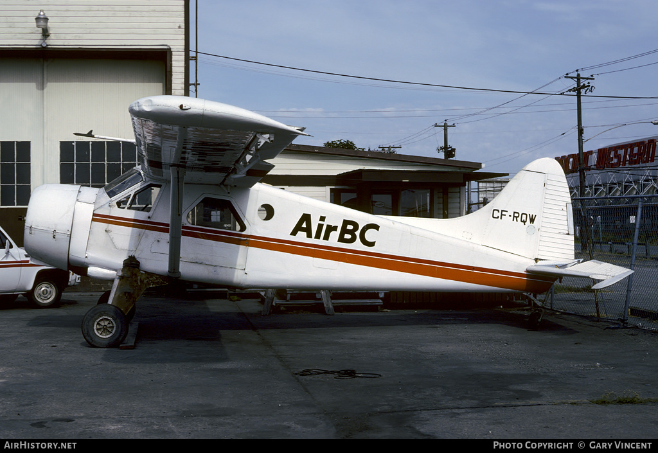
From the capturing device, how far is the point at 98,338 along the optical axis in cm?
812

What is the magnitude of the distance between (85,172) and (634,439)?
1589 centimetres

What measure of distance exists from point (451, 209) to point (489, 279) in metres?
7.82

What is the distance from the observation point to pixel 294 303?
1277 cm

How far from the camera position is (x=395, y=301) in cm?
1384

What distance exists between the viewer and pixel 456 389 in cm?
623

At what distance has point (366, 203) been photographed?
16.6 meters

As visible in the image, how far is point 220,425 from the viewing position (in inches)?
194

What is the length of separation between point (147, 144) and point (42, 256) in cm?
284

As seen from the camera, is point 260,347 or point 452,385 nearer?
point 452,385

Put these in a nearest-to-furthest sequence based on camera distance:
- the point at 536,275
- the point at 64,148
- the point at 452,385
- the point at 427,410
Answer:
the point at 427,410
the point at 452,385
the point at 536,275
the point at 64,148

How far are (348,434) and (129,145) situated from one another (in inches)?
573

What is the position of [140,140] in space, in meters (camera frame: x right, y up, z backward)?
(-2.31, 1.05, -7.36)

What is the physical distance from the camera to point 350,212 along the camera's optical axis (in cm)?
957

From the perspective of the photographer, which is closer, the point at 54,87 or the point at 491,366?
the point at 491,366

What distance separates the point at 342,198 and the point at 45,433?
43.8 feet

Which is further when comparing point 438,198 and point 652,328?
point 438,198

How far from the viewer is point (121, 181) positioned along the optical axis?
9125mm

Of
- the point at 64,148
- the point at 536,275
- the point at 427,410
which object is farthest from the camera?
the point at 64,148

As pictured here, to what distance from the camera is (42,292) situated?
43.1 ft

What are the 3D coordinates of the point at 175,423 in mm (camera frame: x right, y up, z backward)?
(-1253, -1613, -4926)

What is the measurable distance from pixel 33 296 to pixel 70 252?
5.22 m

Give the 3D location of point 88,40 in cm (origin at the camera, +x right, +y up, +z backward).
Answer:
(-671, 519, -1684)
